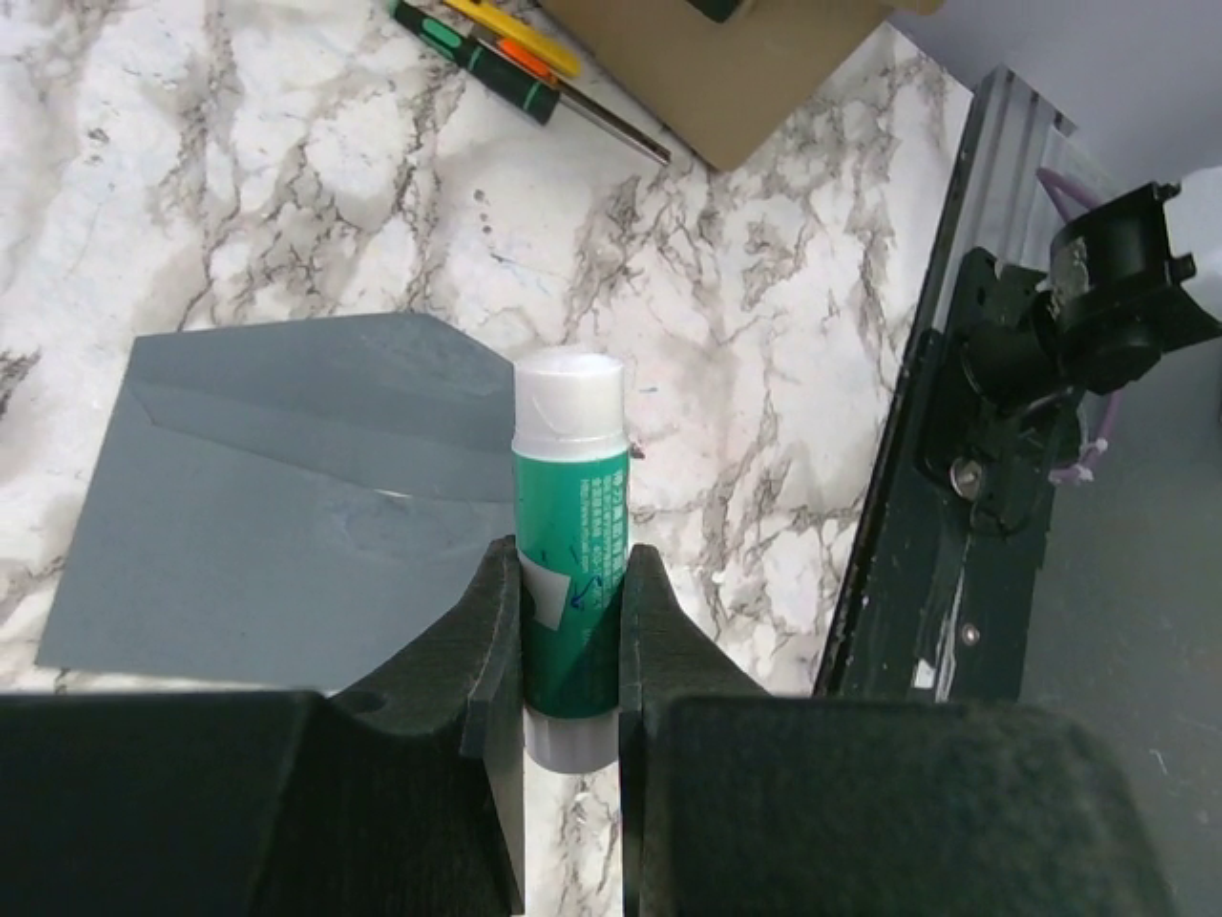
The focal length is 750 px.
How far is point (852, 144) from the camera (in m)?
0.533
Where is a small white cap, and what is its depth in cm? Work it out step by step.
Location: (566, 390)
Endpoints: (570, 348), (570, 459)
Size in pixels = 459 - 348 = 111 px
Physical size ~ 1.7 cm
Distance = focal length * physical size / size in pixels = 750 * 1.7 / 111 = 11.5 cm
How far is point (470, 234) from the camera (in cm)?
38.2
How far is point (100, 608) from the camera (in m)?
0.272
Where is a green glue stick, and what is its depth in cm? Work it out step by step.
Location: (569, 438)
Endpoints: (522, 560), (625, 560)
Size in pixels = 625 - 522 = 103 px
Physical size ~ 1.7 cm
Distance = focal length * physical size / size in pixels = 750 * 1.7 / 103 = 12.4 cm
